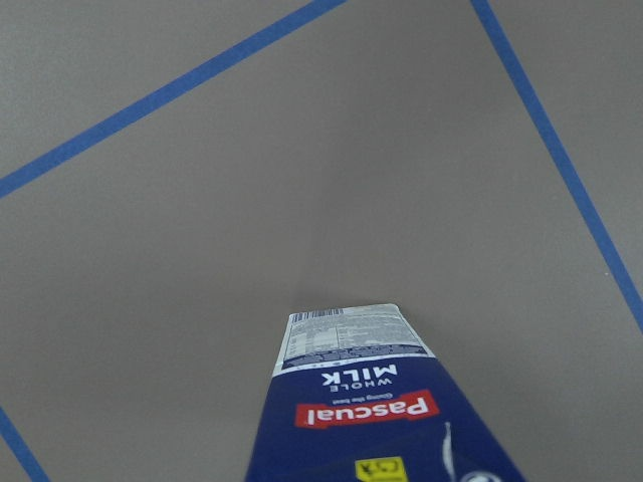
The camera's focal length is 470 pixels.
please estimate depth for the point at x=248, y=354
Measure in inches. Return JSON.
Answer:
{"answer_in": 11.8}
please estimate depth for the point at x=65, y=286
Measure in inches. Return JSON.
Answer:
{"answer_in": 11.4}
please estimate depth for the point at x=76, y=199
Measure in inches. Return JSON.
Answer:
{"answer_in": 11.3}
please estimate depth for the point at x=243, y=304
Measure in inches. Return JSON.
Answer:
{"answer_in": 11.7}
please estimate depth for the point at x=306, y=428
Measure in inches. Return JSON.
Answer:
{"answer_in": 6.0}
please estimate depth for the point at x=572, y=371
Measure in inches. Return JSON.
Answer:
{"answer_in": 12.4}
